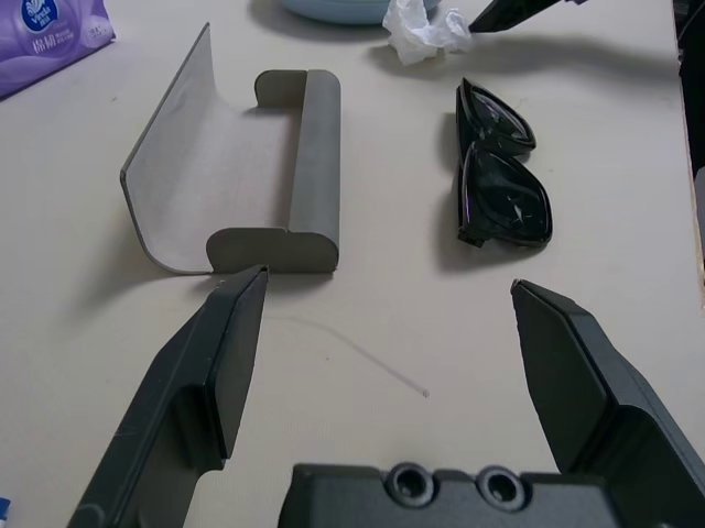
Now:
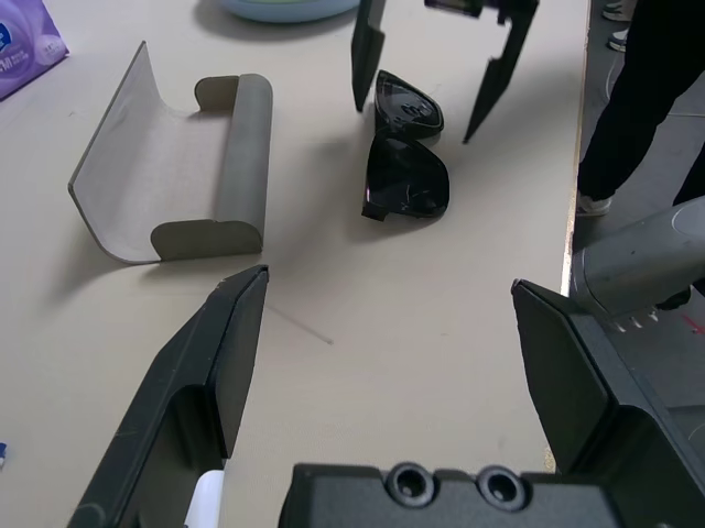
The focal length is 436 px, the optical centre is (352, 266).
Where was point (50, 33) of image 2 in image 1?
[98, 14]
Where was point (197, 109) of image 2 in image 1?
[255, 104]
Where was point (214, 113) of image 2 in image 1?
[273, 110]
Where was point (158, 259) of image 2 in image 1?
[209, 270]
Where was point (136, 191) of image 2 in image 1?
[185, 189]
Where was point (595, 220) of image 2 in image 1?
hidden
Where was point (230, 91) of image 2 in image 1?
[297, 87]
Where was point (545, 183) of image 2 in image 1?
[661, 217]
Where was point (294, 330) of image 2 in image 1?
[378, 374]
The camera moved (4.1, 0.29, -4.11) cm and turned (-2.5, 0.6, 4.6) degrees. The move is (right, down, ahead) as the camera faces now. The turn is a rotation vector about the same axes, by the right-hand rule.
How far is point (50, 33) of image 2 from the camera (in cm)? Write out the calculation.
Match in image 1: (98, 14)
Lens distortion: small
With the camera's turn undone = (98, 14) rotated by (2.5, -0.6, -4.6) degrees = (64, 9)
Parallax in y = 9 − 33 = -24 px
Pixels from centre = 9 − 266 = -257 px
Depth = (focal length × move down − pixels from centre × move ahead) / parallax = (436 × 0.29 − (-257) × (-4.11)) / (-24) = (126.44 − 1056.27) / (-24) = -929.83 / (-24) = 38.7 cm
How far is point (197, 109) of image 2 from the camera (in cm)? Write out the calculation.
Match in image 1: (255, 104)
Lens distortion: small
With the camera's turn undone = (255, 104) rotated by (2.5, -0.6, -4.6) degrees = (235, 90)
Parallax in x = 235 − 197 = 38 px
Pixels from centre = 235 − 352 = -117 px
Depth = (focal length × move right − pixels from centre × move ahead) / parallax = (436 × 4.1 − (-117) × (-4.11)) / 38 = (1787.6 − 480.87) / 38 = 1306.73 / 38 = 34.4 cm
